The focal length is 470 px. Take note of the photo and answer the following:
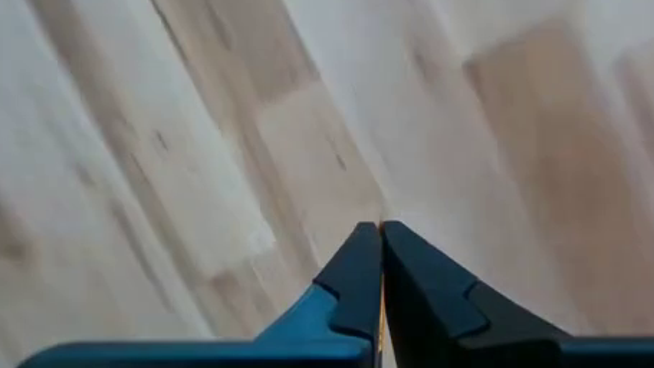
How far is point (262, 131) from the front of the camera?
0.173 metres

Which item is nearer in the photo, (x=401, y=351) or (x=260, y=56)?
(x=401, y=351)

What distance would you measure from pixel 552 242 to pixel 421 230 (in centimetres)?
4.6

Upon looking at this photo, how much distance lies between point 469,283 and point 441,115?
99 mm

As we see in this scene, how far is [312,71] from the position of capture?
165 millimetres

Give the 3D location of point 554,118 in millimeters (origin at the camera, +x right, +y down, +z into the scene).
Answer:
(77, -22, 154)

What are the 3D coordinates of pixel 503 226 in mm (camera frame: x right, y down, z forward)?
(63, 15, 165)

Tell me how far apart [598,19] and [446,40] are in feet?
0.161

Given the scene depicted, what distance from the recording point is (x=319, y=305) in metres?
0.066

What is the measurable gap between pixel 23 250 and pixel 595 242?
8.93 inches

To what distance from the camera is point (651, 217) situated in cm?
15.6

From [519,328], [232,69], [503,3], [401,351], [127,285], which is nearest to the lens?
[519,328]

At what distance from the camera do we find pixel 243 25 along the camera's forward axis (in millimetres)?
165

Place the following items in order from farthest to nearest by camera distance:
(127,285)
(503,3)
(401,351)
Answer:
(127,285)
(503,3)
(401,351)

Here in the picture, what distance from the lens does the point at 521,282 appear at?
16.9 cm

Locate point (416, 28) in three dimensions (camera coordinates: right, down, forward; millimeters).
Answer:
(31, -53, 155)

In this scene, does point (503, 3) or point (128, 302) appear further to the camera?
point (128, 302)

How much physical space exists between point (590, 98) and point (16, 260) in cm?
23.5

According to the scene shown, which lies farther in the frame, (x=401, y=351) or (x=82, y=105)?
(x=82, y=105)

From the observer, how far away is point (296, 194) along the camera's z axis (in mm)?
176

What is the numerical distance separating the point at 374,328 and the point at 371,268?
1.8cm

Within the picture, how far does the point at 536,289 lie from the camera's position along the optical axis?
16.9 centimetres

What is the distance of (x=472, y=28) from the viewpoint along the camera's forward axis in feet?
0.500
